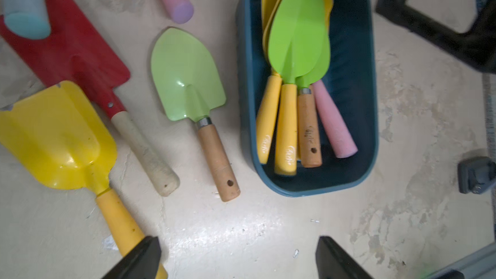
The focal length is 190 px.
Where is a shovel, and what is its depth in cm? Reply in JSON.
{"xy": [186, 77], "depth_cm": 22.0}
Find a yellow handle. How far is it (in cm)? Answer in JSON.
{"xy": [127, 233], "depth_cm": 18.0}
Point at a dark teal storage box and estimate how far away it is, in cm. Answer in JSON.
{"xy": [349, 78], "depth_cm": 25.4}
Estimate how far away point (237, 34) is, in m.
0.242
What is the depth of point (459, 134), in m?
0.390
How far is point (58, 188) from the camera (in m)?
0.176
